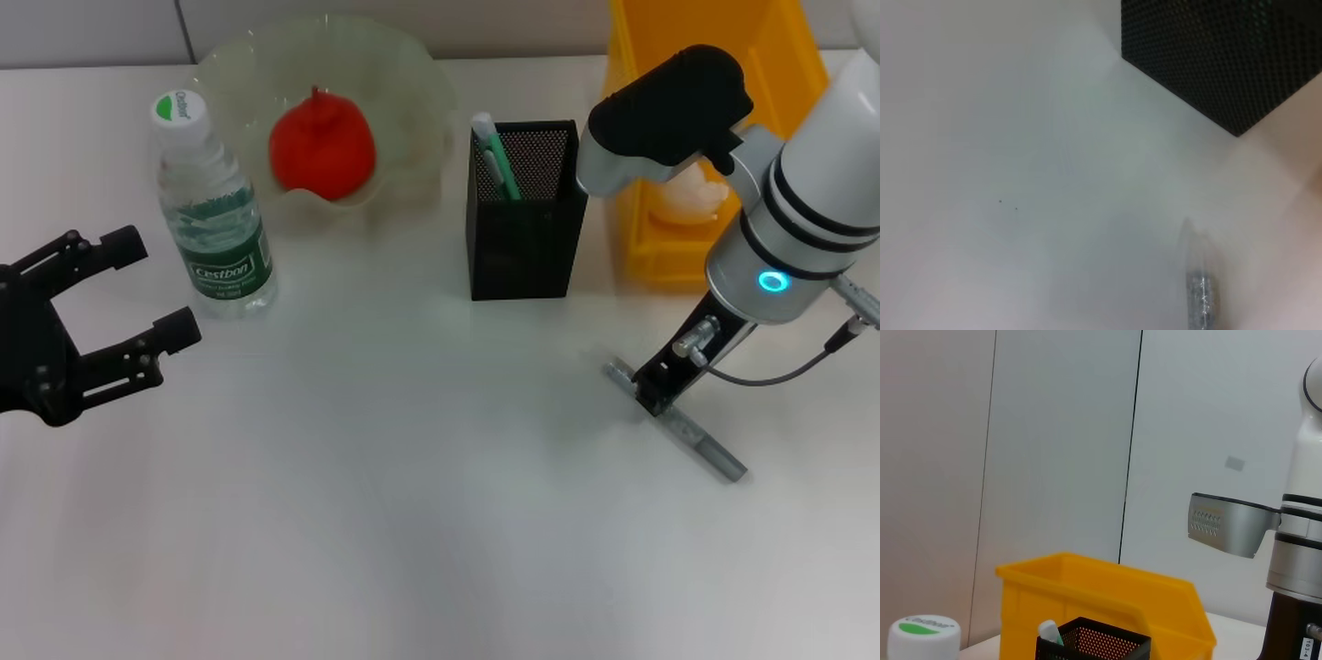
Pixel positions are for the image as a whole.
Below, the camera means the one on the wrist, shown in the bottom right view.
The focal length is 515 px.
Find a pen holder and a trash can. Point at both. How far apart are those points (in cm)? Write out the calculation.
Pen holder: at (1096, 644), depth ≈ 46.4 cm
Trash can: at (1092, 597), depth ≈ 51.5 cm
Offset across the image ≈ 2.8 cm
Depth offset = 51.5 − 46.4 = 5.1 cm
Straight-line distance = √(offset across the image² + depth offset²) = √(2.8² + 5.1²) = 5.8 cm
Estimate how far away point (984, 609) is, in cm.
68.3
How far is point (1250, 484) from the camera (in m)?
0.874
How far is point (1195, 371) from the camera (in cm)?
92.5
